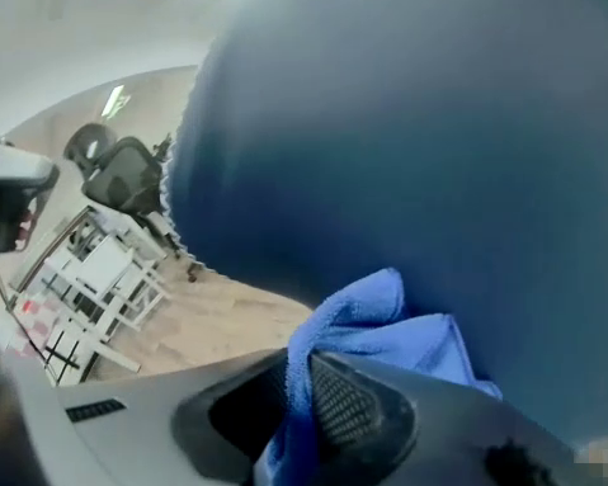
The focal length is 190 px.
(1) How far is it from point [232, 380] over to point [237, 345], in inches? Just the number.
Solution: 35
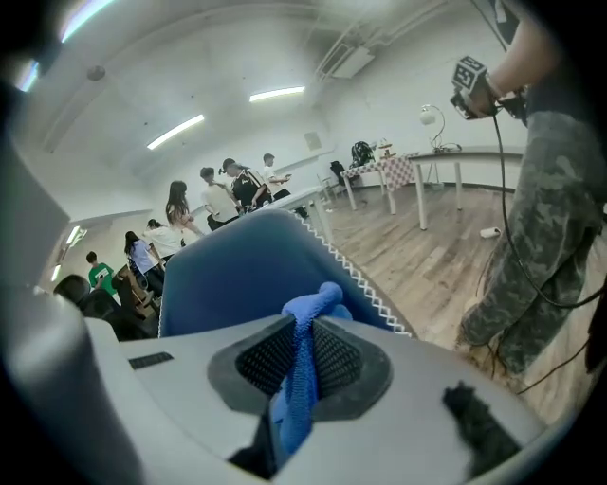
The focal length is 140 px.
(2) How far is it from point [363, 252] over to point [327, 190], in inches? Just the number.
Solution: 131
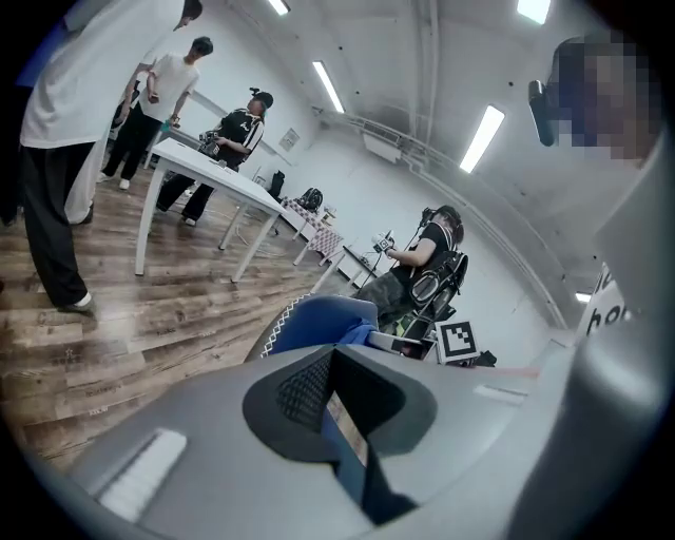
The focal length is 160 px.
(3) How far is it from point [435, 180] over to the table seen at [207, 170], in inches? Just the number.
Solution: 135
